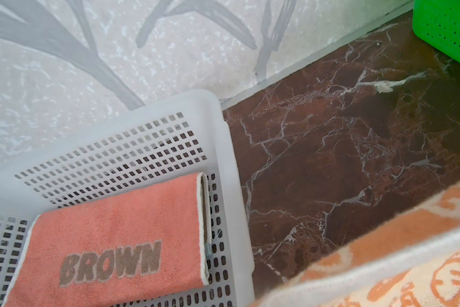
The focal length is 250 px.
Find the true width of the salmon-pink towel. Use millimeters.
140
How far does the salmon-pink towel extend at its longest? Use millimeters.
259
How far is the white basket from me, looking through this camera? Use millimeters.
336
